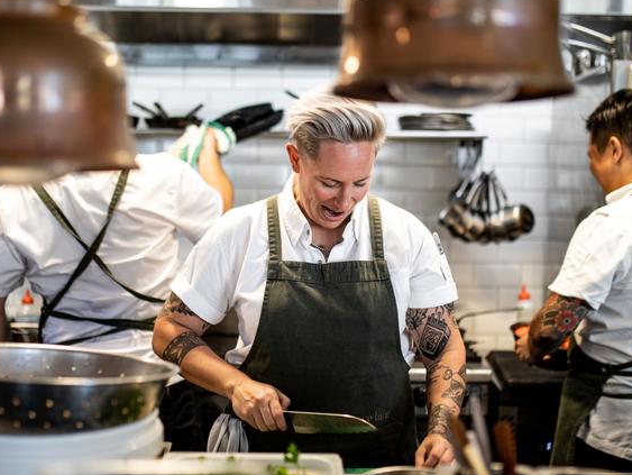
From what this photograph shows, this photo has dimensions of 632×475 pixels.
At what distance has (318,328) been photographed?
92.3 inches

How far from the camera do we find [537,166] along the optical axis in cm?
475

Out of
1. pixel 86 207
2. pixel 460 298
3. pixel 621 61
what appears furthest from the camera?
pixel 460 298

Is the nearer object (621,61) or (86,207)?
(86,207)

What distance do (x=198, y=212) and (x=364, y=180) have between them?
3.69 ft

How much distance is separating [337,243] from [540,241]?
2658 mm

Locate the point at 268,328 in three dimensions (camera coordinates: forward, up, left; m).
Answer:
(2.34, -0.28, 0.14)

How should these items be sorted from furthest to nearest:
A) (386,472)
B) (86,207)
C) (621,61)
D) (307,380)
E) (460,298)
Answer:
(460,298) > (621,61) > (86,207) > (307,380) > (386,472)

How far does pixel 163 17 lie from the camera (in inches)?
145

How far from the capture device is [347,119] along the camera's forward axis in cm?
225

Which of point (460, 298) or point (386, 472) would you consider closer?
point (386, 472)

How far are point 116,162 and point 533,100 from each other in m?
0.72

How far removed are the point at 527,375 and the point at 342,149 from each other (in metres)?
2.08

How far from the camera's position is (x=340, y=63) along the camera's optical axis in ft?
3.99

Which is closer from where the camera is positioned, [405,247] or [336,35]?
[405,247]

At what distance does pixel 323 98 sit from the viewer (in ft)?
7.54

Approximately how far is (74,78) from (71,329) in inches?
90.4

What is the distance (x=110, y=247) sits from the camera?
3065mm

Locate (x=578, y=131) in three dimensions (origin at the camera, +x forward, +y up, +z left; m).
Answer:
(4.25, 0.58, -1.44)

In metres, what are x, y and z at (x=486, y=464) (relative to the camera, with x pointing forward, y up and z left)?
(1.32, -0.39, -0.29)

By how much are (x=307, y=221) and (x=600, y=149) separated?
1344mm

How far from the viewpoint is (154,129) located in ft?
14.2

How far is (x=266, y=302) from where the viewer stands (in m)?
2.35
